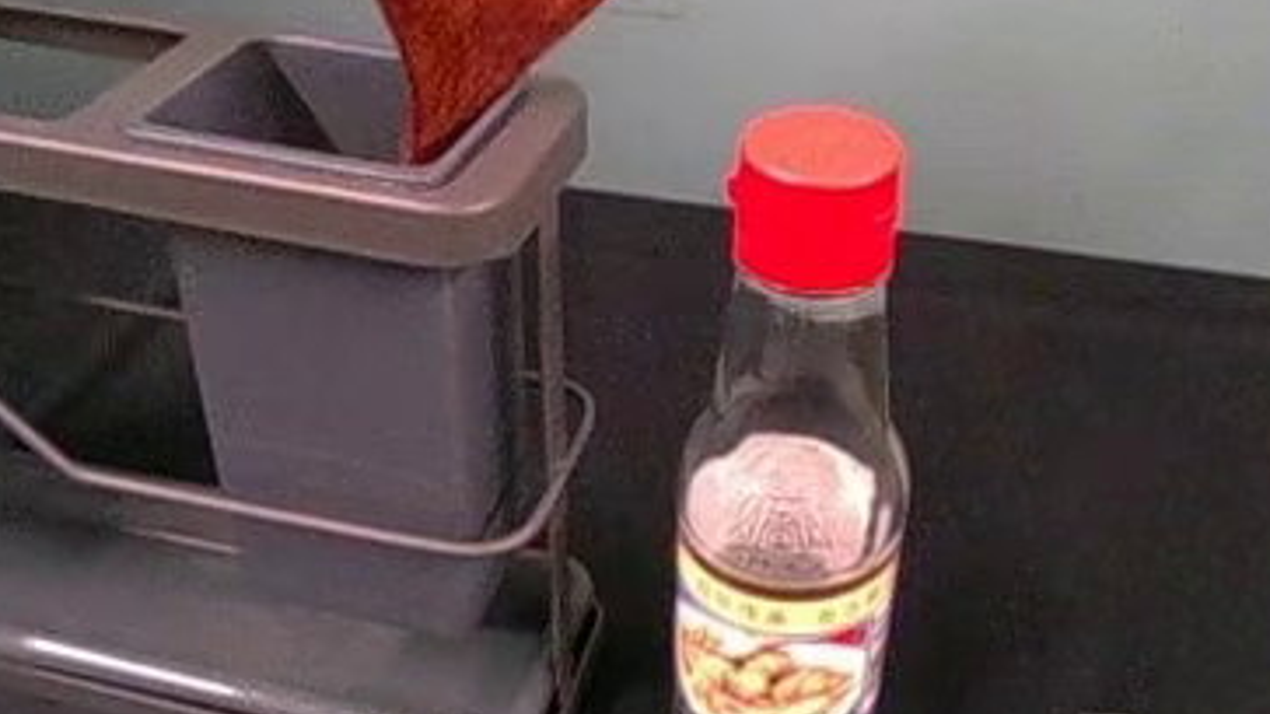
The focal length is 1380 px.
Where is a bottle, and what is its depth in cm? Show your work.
Position in the image: (785, 614)
Endpoints: (685, 452), (907, 478)
Apparent size = √((907 − 685)² + (478 − 452)²) = 224 px
Physical size ≈ 4.3 cm
Depth = focal length × physical size ÷ apparent size = 1380 × 4.3 ÷ 224 = 26.5 cm
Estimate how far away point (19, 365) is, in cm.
45.3
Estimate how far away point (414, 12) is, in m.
0.249
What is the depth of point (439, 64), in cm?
25.7
